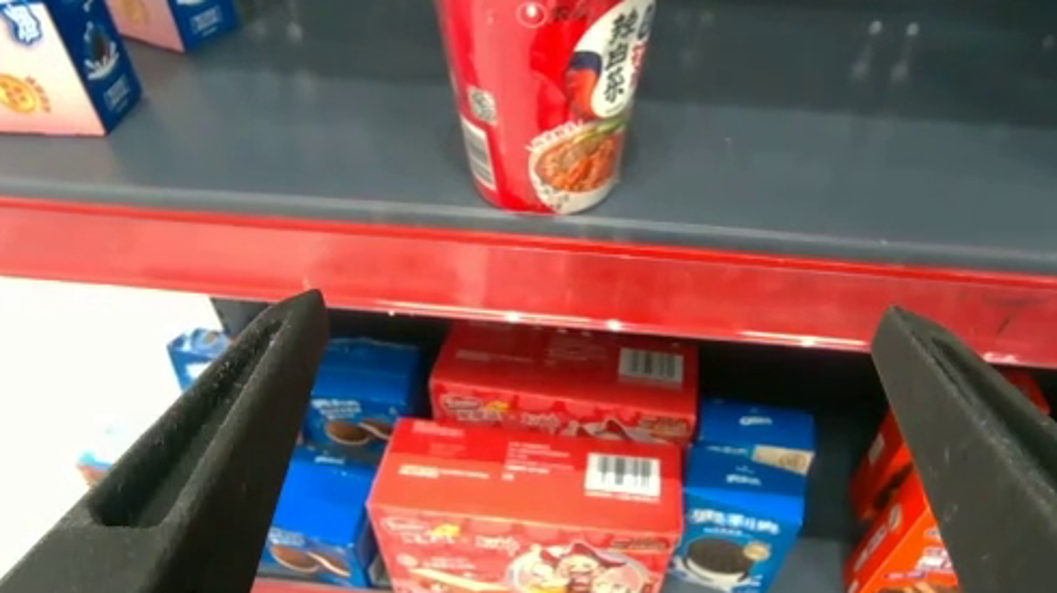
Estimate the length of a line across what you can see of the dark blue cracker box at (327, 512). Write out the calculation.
Physical size ≈ 11.3 cm
Edges: (317, 581), (336, 458)
Size in the image = √((336 - 317)² + (581 - 458)²) = 124 px
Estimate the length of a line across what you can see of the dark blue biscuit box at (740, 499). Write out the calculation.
Physical size ≈ 9.6 cm
Edges: (684, 490), (804, 510)
Size in the image = √((804 - 684)² + (510 - 490)²) = 122 px
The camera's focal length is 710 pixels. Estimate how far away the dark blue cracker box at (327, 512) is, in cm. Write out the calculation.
Depth = focal length · physical size / size in the image = 710 · 11.3 / 124 = 64.7 cm
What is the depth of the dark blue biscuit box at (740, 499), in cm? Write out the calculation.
Depth = focal length · physical size / size in the image = 710 · 9.6 / 122 = 55.9 cm
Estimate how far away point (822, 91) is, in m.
0.41
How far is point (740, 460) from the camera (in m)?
0.59
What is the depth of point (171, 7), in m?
0.42
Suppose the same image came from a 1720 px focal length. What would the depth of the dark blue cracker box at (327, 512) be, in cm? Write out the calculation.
Depth = focal length · physical size / size in the image = 1720 · 11.3 / 124 = 156.7 cm
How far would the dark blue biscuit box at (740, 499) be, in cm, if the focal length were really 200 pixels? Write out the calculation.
Depth = focal length · physical size / size in the image = 200 · 9.6 / 122 = 15.7 cm
